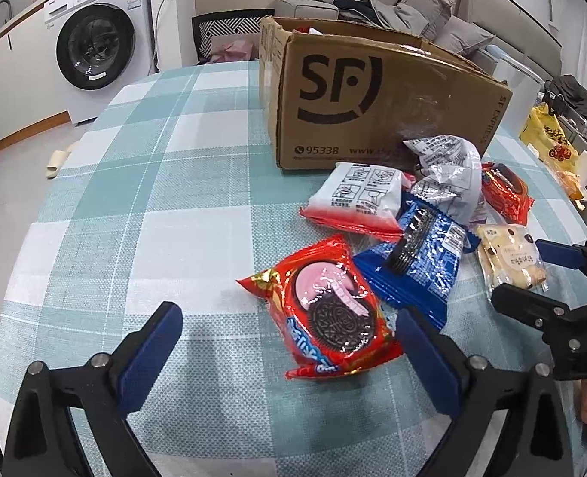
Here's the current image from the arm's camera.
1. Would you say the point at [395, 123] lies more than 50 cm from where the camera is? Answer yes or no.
no
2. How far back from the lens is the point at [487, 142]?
around 25.0 cm
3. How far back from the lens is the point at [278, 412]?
around 14.0 cm
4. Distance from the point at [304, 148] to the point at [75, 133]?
around 224.5 cm
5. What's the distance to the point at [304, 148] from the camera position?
around 24.1 cm
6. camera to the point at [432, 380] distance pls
around 7.6 cm
